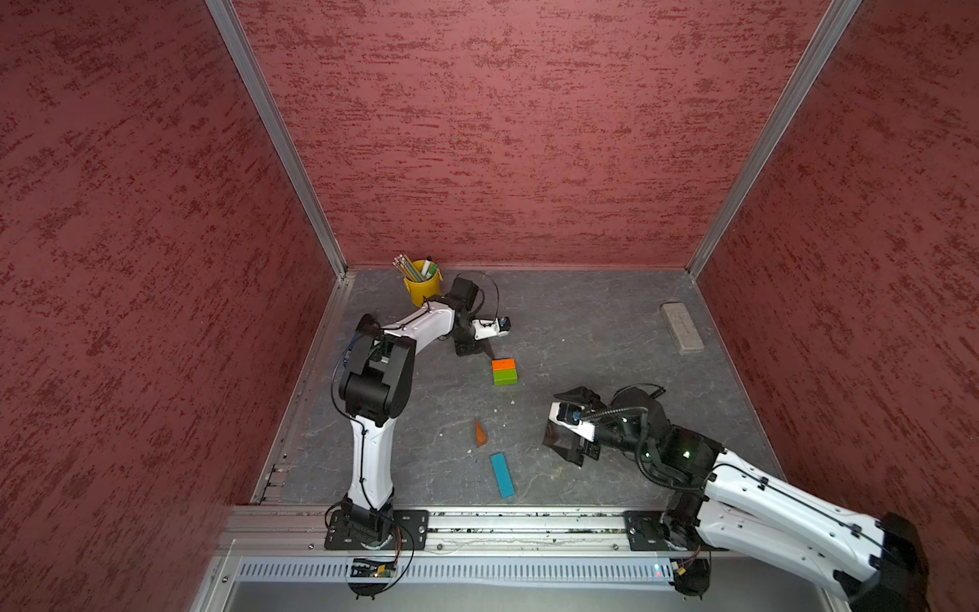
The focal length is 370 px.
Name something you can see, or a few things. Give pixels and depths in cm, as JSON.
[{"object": "orange rectangular block", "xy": [501, 363], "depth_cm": 97.7}, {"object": "green rectangular block", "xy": [500, 378], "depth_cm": 94.3}, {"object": "orange brown triangle block", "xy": [482, 437], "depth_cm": 85.3}, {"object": "aluminium mounting rail", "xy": [448, 531], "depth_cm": 76.6}, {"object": "white slotted cable duct", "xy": [337, 568], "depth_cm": 71.6}, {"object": "teal long block", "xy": [499, 463], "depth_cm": 83.4}]
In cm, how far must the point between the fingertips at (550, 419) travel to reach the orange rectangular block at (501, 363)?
26.7
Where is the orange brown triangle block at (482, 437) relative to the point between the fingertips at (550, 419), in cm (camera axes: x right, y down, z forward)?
-14.3, 7.8, 11.4
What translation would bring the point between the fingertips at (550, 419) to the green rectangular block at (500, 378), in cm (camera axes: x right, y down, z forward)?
-9.9, -4.0, 20.3
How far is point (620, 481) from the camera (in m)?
0.822
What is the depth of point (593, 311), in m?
1.129
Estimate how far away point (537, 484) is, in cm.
81.6
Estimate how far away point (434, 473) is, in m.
0.830
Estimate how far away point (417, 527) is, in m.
0.753
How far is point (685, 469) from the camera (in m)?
0.540
